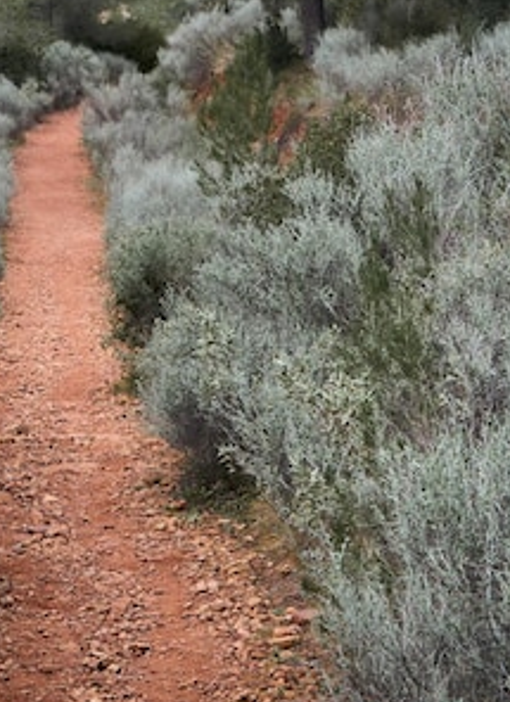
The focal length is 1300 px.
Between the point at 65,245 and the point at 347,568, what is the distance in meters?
11.2

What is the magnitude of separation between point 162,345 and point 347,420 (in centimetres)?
266

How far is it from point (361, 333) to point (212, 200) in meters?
4.83

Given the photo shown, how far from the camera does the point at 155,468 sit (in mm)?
7233

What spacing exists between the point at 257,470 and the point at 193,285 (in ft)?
12.3

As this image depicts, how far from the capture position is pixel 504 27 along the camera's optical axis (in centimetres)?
1543

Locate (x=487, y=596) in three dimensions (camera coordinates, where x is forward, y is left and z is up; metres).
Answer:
(3.41, -0.60, -0.64)

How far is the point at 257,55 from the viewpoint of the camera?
48.4 ft

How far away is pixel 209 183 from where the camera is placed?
1029cm

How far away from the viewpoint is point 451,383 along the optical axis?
5240 mm

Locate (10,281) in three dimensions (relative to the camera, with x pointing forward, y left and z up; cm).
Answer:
(1311, 247, 71)

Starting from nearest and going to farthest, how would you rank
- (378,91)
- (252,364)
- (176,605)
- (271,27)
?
(176,605), (252,364), (378,91), (271,27)

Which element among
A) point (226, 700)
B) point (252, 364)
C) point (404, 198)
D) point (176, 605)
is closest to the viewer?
point (226, 700)

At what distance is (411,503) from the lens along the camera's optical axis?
3886mm

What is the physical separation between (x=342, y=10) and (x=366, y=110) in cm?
1042

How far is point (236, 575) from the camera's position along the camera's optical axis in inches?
224

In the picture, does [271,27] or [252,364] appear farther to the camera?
[271,27]

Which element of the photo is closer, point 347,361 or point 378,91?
point 347,361

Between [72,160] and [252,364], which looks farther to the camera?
[72,160]

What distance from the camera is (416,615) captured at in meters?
3.46

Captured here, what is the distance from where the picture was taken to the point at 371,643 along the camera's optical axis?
11.6 ft

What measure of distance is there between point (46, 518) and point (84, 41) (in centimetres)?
3348

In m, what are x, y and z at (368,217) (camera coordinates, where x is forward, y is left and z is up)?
(8.23, -0.71, 0.84)
